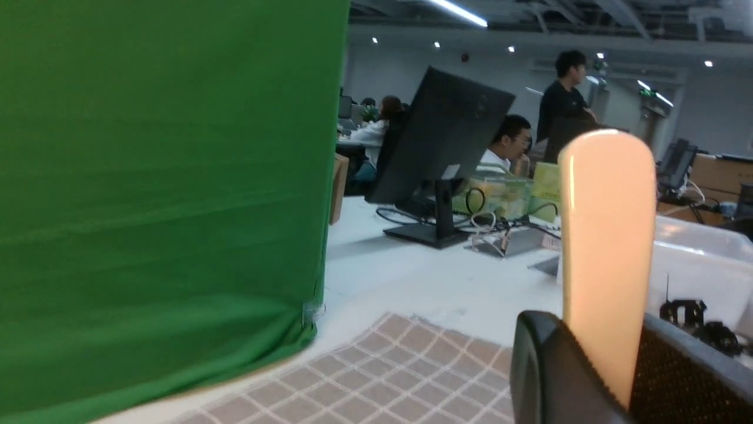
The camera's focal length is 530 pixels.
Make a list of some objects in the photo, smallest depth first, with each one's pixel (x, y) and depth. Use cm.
1. green cloth: [166, 169], 48.4 cm
2. grey checkered cloth: [402, 370], 66.2 cm
3. clear plastic bin: [713, 265], 101.5 cm
4. black computer monitor: [449, 125], 126.6 cm
5. black plastic part: [443, 234], 140.8 cm
6. clear plastic bin: [508, 196], 178.0 cm
7. brown cardboard box: [721, 179], 282.0 cm

